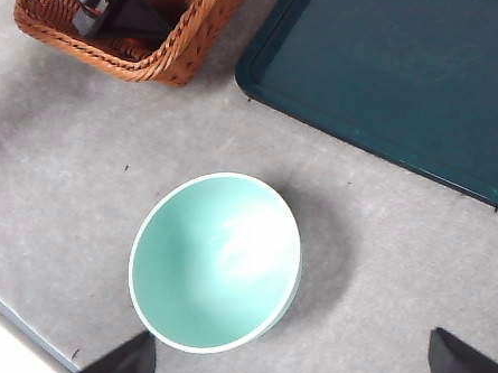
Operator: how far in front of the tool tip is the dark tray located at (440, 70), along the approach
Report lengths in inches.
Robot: 11.5 in
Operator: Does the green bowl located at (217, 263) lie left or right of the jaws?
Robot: left
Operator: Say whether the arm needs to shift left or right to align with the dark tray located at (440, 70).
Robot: right
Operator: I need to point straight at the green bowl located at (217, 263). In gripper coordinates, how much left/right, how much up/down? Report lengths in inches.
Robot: 2.3 in left / 3.8 in down
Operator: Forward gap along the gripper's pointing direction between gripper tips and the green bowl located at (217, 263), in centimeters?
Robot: 24.6 cm
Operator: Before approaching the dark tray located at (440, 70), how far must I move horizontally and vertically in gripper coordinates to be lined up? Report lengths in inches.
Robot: 4.4 in right / 1.7 in up
